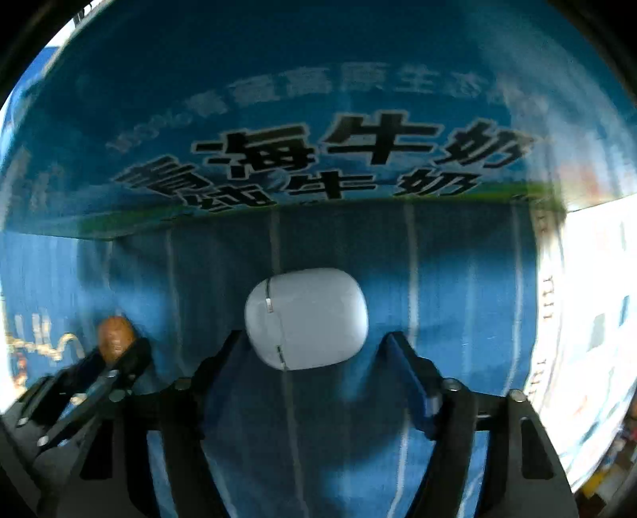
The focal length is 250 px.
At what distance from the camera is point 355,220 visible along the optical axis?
0.118 meters

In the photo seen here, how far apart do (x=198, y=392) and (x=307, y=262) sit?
7.8cm

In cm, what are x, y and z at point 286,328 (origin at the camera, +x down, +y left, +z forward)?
(2.5, 1.3, 10.2)

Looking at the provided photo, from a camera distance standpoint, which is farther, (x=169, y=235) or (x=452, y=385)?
(x=169, y=235)

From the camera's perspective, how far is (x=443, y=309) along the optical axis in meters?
0.114

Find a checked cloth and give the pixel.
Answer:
[597, 299]

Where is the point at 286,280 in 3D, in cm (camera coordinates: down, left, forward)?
(0.5, 1.3, 10.5)

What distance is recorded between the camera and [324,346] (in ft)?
0.334

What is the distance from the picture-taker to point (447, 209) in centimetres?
11.1

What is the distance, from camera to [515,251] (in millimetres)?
108

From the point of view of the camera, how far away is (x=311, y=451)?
12.4 centimetres

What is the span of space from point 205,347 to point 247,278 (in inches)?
1.99

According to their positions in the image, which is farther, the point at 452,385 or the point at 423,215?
the point at 423,215

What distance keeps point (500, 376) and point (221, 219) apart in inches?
7.51

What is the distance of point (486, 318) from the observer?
0.111 m

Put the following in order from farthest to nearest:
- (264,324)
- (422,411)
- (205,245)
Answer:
1. (205,245)
2. (264,324)
3. (422,411)

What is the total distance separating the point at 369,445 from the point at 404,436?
23mm

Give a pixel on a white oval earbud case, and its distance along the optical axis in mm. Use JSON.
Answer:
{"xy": [305, 318], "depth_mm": 102}

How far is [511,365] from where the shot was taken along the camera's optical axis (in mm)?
109
